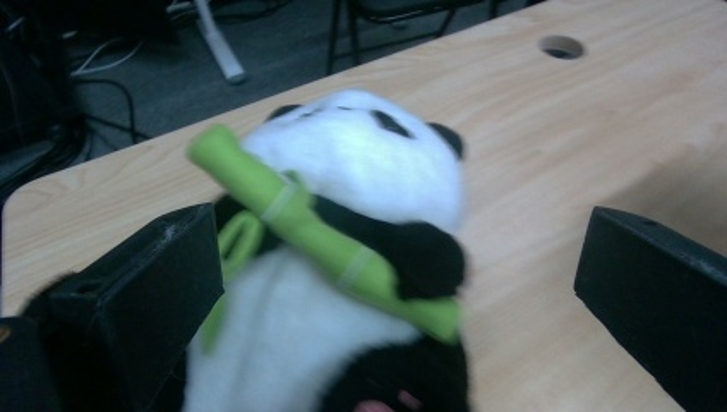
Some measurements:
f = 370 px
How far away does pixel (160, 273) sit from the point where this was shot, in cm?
The depth is 6.5 cm.
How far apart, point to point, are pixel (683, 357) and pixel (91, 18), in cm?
~192.0 cm
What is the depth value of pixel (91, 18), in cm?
About 143.5 cm.
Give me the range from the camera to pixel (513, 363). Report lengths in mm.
Its depth is about 221 mm.
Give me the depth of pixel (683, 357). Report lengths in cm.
It's about 6.2 cm away.
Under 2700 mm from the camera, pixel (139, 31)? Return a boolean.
true
